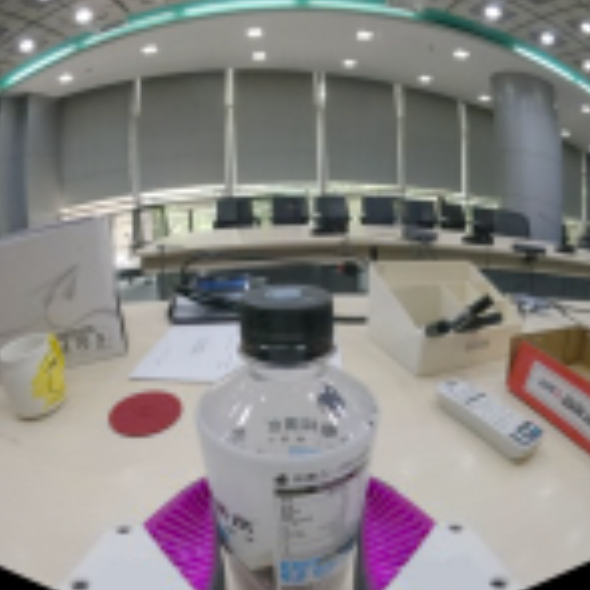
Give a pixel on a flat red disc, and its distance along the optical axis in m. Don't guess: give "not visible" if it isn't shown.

(x=146, y=411), 0.36 m

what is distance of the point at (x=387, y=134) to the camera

Looks like 5.23 m.

